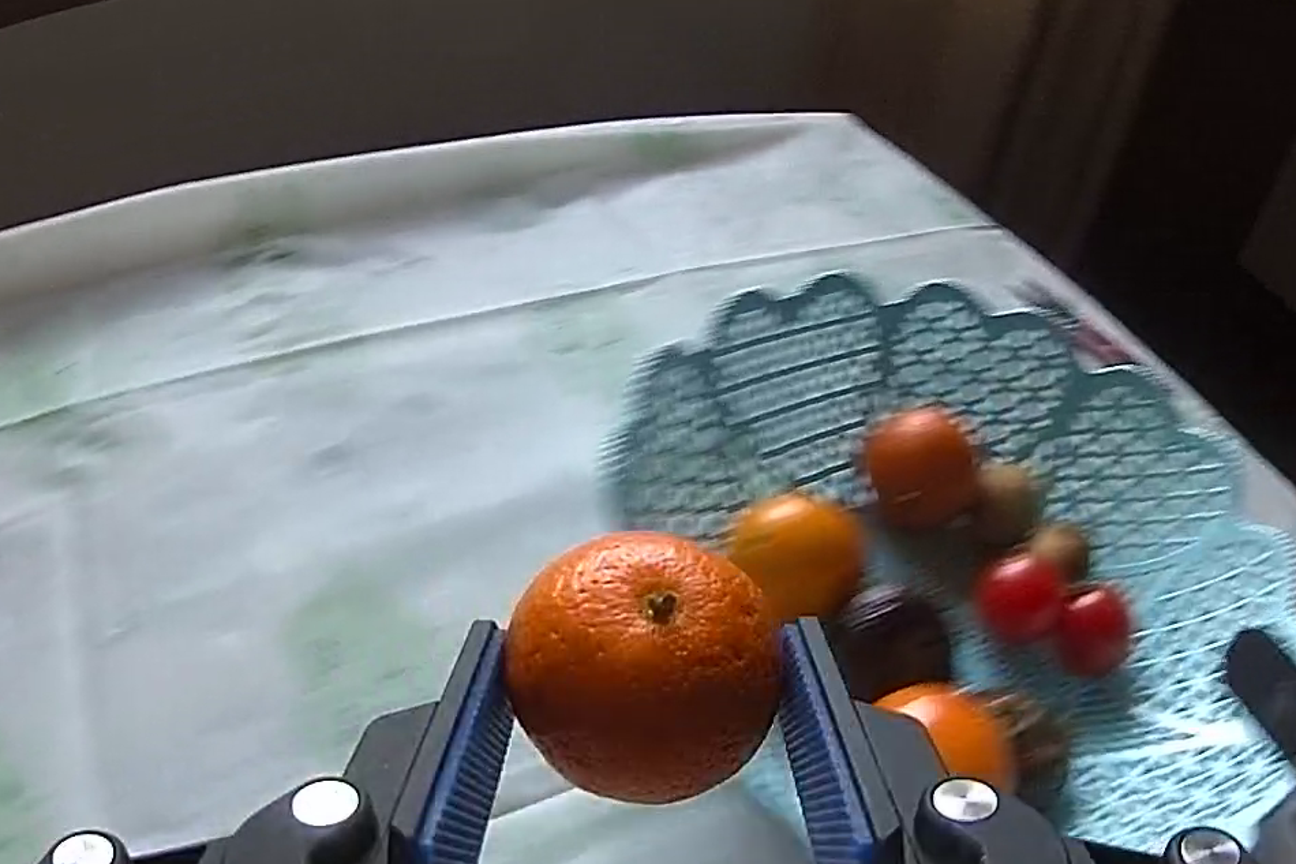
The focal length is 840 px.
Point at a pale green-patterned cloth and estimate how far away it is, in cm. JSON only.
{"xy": [179, 490], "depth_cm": 24.3}
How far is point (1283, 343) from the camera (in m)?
1.779
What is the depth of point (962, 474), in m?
0.256
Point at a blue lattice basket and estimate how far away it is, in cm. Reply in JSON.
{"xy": [740, 416], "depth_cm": 26.2}
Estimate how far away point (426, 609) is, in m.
0.230
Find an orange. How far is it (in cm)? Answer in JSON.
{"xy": [641, 662], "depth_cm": 10.9}
